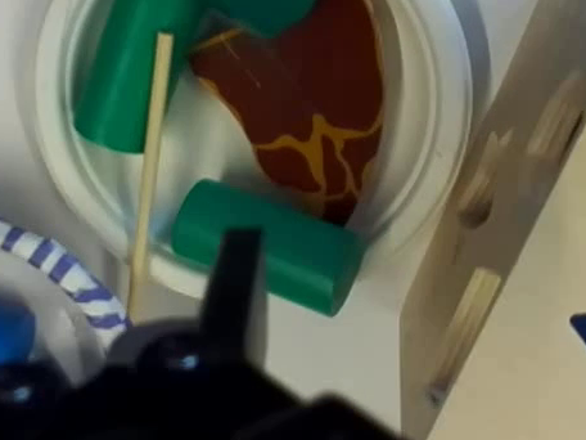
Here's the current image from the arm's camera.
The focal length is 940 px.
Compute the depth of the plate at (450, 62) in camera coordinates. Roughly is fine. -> 31 centimeters
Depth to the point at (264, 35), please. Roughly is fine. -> 30 centimeters
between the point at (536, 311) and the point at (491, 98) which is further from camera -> the point at (491, 98)
